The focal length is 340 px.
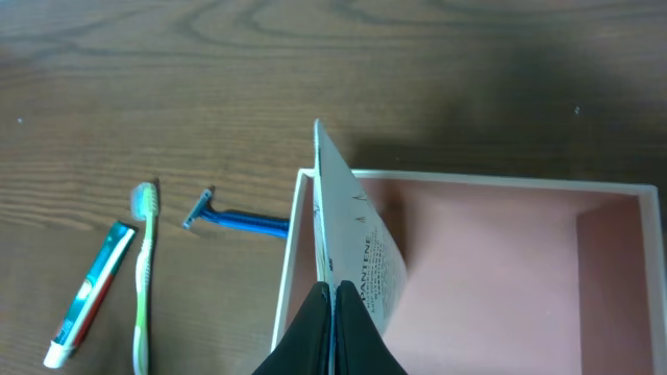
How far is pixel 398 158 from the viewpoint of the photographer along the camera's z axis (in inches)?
11.75

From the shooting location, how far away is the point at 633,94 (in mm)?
261

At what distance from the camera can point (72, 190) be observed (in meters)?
0.391

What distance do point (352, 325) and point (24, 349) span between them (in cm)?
45.7

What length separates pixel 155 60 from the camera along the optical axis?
405 mm

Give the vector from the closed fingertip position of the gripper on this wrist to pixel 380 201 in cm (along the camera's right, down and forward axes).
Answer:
(4.3, -2.2, 19.0)

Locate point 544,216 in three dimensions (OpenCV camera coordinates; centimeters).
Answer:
(16.2, 2.3, 25.3)

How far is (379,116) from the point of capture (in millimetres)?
312

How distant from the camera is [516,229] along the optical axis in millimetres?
258

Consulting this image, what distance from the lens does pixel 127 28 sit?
1.419 ft

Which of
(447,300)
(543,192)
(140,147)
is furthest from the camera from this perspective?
(140,147)

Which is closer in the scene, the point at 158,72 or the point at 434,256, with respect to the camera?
the point at 434,256

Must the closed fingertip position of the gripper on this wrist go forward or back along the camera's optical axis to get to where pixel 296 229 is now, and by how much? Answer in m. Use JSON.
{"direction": "forward", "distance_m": 0.117}

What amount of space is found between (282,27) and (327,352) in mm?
363

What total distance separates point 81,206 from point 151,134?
115mm

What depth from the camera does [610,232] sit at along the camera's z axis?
0.201 meters

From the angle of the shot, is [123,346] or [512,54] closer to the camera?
[512,54]

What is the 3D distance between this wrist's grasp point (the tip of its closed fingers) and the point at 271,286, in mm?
219

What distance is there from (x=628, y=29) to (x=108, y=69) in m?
0.544

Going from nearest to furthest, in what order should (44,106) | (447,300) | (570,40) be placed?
(447,300), (570,40), (44,106)

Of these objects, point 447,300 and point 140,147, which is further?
point 140,147

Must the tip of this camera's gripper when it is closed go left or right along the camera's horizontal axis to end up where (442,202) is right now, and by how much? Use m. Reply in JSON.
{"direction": "right", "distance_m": 0.088}

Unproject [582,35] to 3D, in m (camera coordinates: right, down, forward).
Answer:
(0.211, -0.126, 0.281)

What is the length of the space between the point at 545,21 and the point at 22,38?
0.668 meters

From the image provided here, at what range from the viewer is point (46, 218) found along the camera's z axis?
1.286 feet

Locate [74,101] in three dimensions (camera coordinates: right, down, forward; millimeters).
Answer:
(-326, -108, 426)

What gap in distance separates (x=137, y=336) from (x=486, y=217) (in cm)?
32.7
